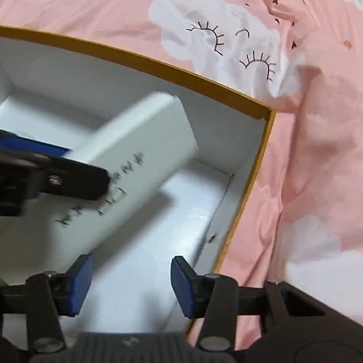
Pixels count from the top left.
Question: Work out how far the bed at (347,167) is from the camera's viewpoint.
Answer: 24.8cm

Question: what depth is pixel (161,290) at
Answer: 26.2cm

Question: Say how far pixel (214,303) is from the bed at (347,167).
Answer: 23.4cm

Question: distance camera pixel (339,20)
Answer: 44.9cm

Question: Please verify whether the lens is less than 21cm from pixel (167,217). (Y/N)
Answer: N

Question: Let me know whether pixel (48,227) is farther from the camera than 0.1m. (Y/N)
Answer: Y

